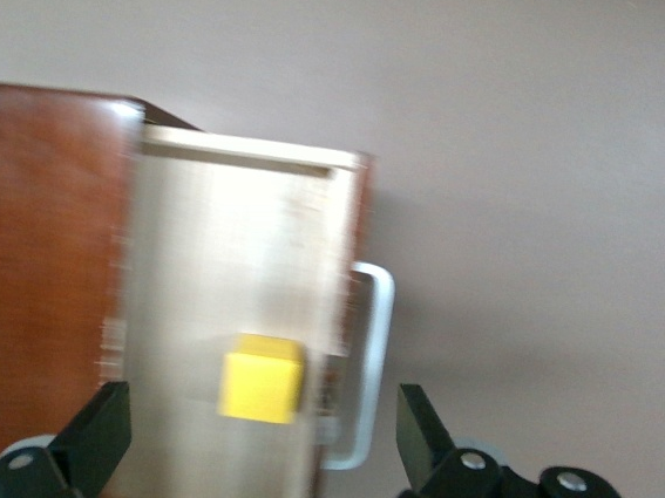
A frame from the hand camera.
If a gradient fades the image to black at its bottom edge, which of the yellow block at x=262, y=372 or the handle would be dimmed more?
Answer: the yellow block
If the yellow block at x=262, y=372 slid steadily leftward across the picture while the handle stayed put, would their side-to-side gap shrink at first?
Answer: no
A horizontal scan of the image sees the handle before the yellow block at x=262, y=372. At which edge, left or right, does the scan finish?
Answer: left
